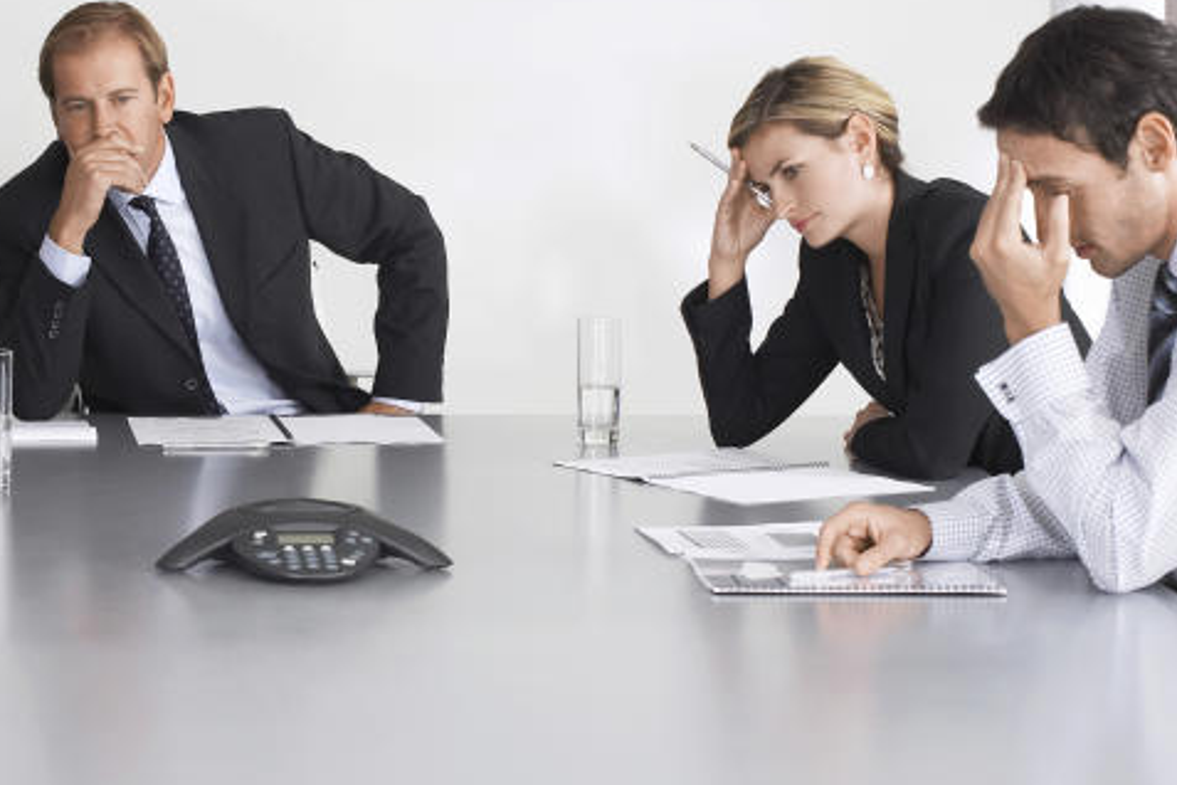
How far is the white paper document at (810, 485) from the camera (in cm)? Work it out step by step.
Endpoints: (651, 481), (933, 488)
Physical span ≈ 32.0 cm
Span in pixels = √((933 - 651)² + (488 - 481)²) = 282 px
Focal length ≈ 2100 px
Depth = focal length · physical span / span in pixels = 2100 · 32.0 / 282 = 238.3 cm
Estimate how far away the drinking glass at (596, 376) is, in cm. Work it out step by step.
Endpoints: (601, 317), (598, 453)
Physical span ≈ 17.5 cm
Span in pixels = √((601 - 598)² + (453 - 317)²) = 136 px
Depth = focal length · physical span / span in pixels = 2100 · 17.5 / 136 = 270.2 cm
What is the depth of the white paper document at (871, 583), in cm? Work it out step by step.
Endpoints: (696, 577), (1000, 579)
Physical span ≈ 25.6 cm
Span in pixels = √((1000 - 696)² + (579 - 577)²) = 304 px
Depth = focal length · physical span / span in pixels = 2100 · 25.6 / 304 = 176.8 cm
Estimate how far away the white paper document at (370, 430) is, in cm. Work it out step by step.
Endpoints: (284, 431), (436, 429)
Physical span ≈ 20.5 cm
Span in pixels = √((436 - 284)² + (431 - 429)²) = 152 px
Depth = focal length · physical span / span in pixels = 2100 · 20.5 / 152 = 283.2 cm
